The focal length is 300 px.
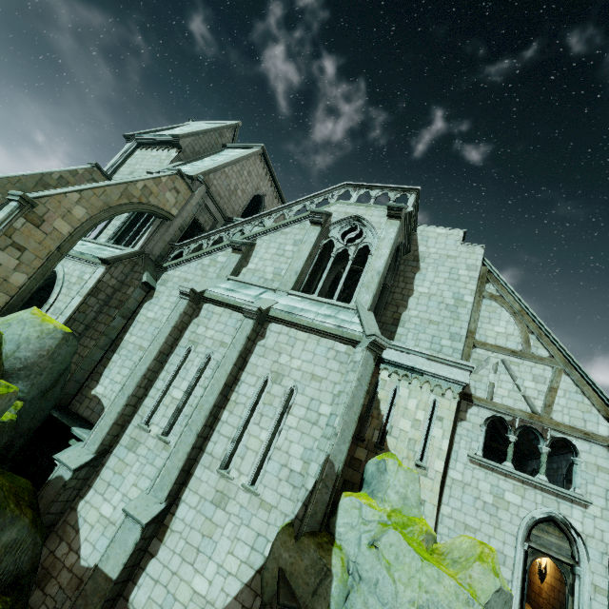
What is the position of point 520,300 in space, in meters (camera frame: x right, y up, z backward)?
(9.28, 0.18, -13.05)

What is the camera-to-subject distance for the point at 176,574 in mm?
7723

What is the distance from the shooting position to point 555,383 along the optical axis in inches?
449

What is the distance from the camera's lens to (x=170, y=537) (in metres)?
8.23

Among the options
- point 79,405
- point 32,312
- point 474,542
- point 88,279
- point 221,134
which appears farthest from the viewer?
point 221,134

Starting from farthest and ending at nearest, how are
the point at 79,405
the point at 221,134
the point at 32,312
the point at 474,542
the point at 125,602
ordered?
the point at 221,134, the point at 79,405, the point at 32,312, the point at 125,602, the point at 474,542

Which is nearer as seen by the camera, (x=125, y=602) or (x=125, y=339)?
(x=125, y=602)

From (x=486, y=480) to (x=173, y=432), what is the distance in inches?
423

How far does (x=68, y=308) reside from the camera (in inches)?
515

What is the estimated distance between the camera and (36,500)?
344 inches

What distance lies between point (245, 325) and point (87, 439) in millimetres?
6186

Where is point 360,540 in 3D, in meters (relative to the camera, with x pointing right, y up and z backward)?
(1.29, -5.50, -7.08)

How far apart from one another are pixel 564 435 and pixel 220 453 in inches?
460

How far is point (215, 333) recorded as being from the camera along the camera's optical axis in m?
11.4

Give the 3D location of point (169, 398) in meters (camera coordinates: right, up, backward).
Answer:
(-4.64, -3.23, -10.48)

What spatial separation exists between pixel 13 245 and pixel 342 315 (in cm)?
1169

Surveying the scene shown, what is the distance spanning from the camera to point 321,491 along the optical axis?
25.4 feet

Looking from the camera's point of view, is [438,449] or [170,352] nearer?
[438,449]

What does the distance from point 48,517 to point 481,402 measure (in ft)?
48.1

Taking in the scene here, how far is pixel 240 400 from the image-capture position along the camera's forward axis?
9789 mm

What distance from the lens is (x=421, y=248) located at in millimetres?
15164

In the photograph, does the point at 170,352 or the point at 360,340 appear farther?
the point at 170,352

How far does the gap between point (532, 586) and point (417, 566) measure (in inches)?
522
